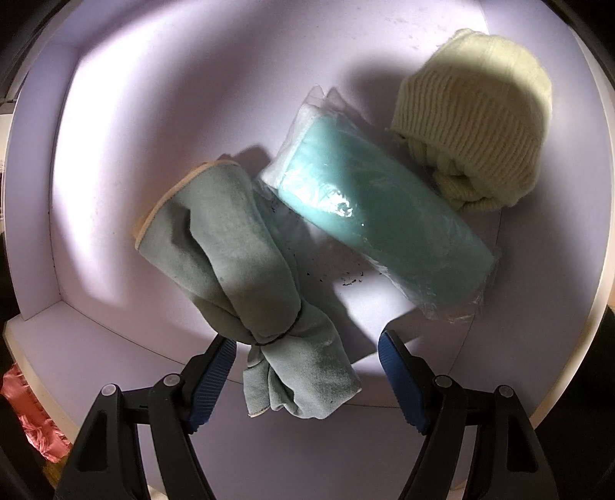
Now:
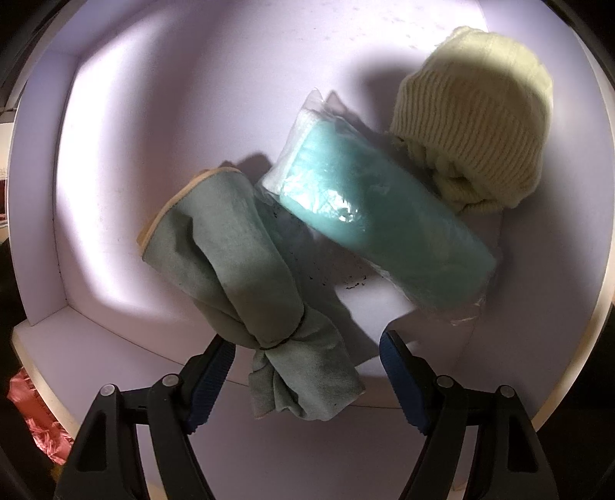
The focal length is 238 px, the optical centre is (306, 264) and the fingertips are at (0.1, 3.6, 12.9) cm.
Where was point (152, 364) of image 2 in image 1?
[145, 360]
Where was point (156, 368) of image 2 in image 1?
[149, 364]
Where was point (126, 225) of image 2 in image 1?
[122, 217]
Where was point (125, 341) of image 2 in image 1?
[117, 337]
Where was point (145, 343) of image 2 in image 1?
[138, 339]
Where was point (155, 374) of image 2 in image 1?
[149, 371]
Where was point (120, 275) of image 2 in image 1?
[115, 269]
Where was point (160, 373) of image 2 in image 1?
[158, 371]
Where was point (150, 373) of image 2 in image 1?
[143, 369]
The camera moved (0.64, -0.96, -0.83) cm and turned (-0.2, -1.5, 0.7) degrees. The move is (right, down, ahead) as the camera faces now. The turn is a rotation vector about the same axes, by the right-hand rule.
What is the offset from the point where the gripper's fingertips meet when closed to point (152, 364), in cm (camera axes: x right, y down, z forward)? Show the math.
Same point in image 1: (145, 360)
Lens distortion: too large to triangulate
Estimated depth ≈ 15.5 cm
Right of the camera ≈ -12.9 cm
Down from the camera ≈ 8.4 cm
From the fingertips = (right, down, depth) − fingertips = (-12.9, 8.4, 15.5) − (0.1, 3.6, 12.9) = (-13.0, 4.8, 2.6) cm
If I closed now, would that point be between the fingertips? no
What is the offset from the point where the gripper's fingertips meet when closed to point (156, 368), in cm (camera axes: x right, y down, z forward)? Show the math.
Same point in image 1: (149, 364)
Lens distortion: too large to triangulate
Estimated depth ≈ 15.3 cm
Right of the camera ≈ -12.4 cm
Down from the camera ≈ 8.6 cm
From the fingertips = (right, down, depth) − fingertips = (-12.4, 8.6, 15.3) − (0.1, 3.6, 12.9) = (-12.5, 5.0, 2.4) cm
If I closed now, would that point be between the fingertips? no
